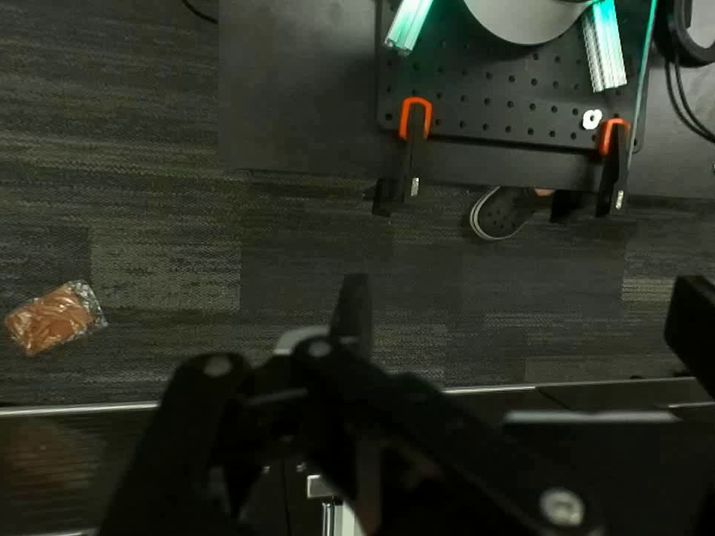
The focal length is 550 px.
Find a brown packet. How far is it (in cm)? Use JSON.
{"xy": [53, 321], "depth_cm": 118.5}
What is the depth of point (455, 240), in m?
1.454
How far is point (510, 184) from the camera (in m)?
0.612
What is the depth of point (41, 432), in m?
0.996
